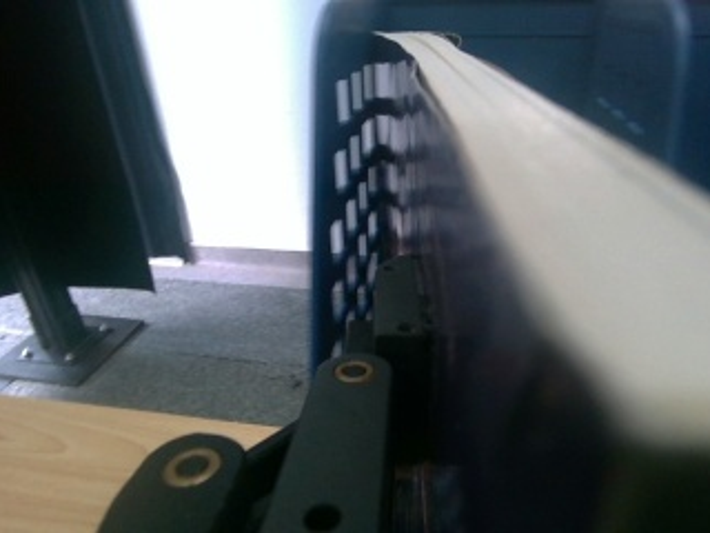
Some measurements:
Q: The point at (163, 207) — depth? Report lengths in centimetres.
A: 172.0 centimetres
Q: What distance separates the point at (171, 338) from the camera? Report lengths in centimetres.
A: 148.8 centimetres
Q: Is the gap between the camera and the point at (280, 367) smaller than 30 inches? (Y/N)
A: N
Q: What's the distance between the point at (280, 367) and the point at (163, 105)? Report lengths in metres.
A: 0.947 metres
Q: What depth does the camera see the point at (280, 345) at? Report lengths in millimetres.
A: 1426 millimetres
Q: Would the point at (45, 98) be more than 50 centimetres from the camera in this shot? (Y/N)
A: Y
